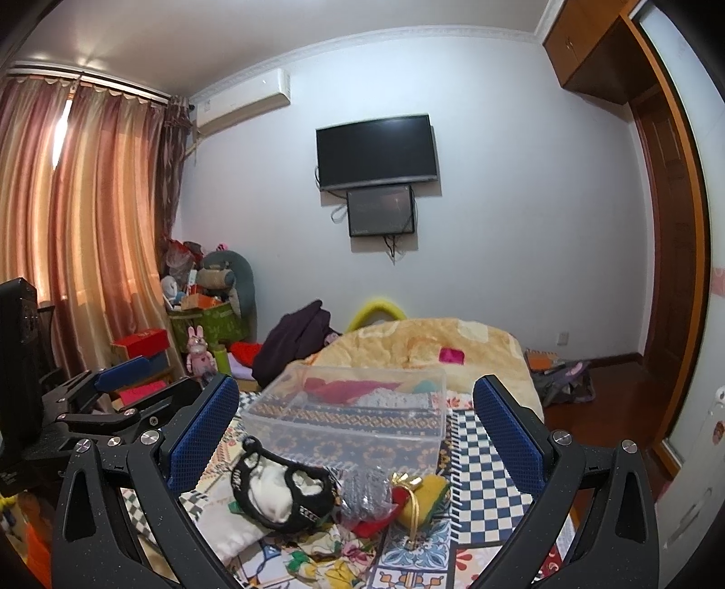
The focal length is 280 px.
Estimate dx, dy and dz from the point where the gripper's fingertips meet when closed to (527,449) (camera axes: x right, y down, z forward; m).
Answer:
(0.053, 0.010, -0.063)

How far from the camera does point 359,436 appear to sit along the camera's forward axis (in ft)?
0.93

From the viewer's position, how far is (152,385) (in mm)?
862

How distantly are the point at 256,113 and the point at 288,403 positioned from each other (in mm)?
2112

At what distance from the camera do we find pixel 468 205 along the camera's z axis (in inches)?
59.36

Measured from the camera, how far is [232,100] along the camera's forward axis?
5.166 feet

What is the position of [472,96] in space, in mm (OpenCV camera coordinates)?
(759, -1311, 1326)

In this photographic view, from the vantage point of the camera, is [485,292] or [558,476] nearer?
[558,476]

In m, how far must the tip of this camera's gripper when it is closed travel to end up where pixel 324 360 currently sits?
0.84

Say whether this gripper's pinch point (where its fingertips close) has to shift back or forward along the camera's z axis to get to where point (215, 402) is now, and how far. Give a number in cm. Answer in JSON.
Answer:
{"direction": "back", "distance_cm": 4.0}

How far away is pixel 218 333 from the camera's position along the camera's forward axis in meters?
1.64

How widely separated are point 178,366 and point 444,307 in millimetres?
1817

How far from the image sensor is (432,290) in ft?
5.48

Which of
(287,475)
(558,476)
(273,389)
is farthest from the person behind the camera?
(273,389)

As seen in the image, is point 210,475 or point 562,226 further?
point 562,226

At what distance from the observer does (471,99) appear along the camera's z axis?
52.56 inches

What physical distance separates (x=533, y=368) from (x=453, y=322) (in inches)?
31.05

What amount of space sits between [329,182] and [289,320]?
920mm

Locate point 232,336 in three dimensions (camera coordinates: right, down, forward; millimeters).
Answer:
(-820, 243, 1759)

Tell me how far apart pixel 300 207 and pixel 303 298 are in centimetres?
61.7

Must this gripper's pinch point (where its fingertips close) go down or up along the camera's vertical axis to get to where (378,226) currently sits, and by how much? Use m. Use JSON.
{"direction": "up", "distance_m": 0.467}

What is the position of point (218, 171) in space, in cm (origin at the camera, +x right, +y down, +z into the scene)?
(-107.0, -102.2, 185.8)

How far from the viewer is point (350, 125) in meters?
1.50

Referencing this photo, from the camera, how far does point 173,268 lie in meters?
1.83

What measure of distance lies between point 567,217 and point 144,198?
2915 mm

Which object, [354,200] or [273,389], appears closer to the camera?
[273,389]

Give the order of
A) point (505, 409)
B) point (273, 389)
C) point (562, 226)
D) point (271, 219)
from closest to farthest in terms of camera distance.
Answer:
point (505, 409) < point (273, 389) < point (562, 226) < point (271, 219)
